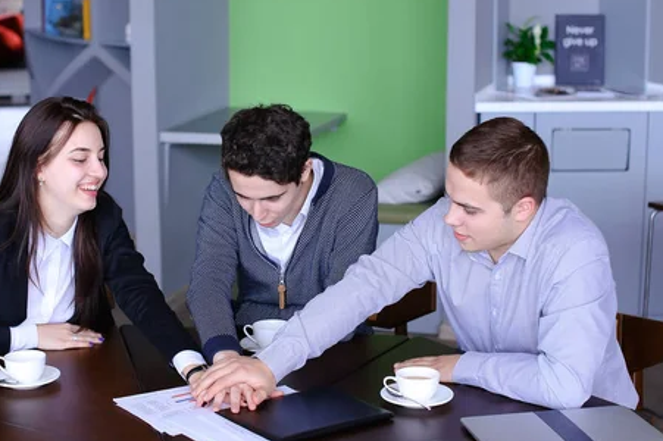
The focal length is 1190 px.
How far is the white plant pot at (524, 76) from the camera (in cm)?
527.3
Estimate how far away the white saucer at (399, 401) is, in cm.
215.8
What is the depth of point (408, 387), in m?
2.13
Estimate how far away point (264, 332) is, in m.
2.49
